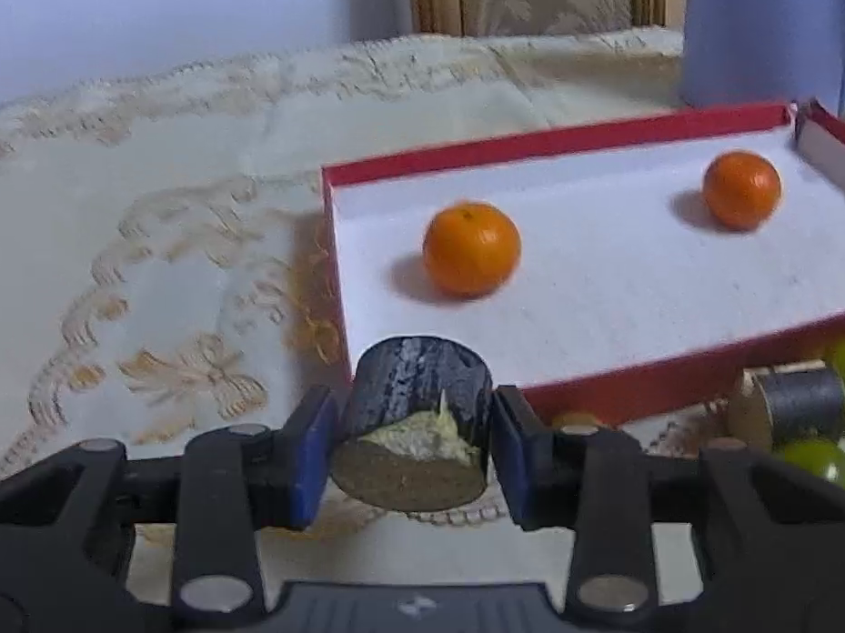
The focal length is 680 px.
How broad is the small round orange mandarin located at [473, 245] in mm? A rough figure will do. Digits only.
44
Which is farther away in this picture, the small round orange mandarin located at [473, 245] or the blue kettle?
blue kettle
